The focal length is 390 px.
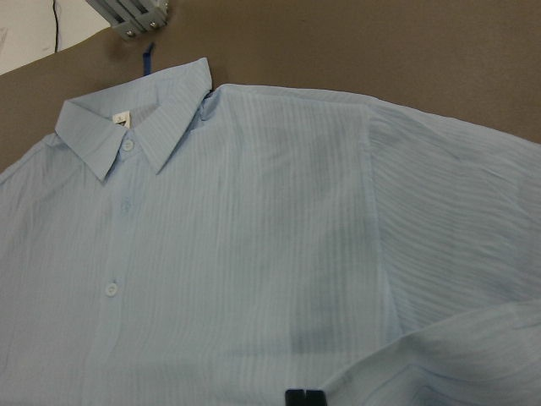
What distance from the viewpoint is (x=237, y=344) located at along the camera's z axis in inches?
11.95

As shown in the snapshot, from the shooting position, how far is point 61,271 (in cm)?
40.9

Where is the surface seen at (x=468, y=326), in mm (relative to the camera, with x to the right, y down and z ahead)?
(108, 68, 214)

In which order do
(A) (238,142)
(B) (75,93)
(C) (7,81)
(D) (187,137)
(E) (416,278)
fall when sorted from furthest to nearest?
(C) (7,81)
(B) (75,93)
(D) (187,137)
(A) (238,142)
(E) (416,278)

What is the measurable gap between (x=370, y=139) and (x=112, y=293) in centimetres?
27.4

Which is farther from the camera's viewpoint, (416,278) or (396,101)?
(396,101)

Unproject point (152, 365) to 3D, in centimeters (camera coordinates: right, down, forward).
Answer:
(-9.8, 13.6, 32.3)

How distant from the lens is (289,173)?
342mm

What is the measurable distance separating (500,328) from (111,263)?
1.097ft

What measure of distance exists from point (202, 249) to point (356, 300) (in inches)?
5.70

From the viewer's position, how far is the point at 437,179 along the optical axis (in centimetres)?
28.3

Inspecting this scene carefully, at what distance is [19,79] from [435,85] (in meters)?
0.57

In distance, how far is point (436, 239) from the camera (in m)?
0.27

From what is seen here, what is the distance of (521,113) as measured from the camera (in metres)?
0.28

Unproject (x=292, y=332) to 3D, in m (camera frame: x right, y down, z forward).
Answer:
(0.016, 0.098, 0.291)

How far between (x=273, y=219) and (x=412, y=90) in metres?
0.16

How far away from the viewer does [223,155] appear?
37.7 cm

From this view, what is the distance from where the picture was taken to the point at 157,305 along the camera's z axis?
1.138 ft

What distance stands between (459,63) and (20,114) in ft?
1.81

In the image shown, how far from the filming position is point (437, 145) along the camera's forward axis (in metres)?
0.29

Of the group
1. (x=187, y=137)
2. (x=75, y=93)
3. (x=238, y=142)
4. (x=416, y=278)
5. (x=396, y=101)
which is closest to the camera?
(x=416, y=278)

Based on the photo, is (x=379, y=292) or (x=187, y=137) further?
(x=187, y=137)
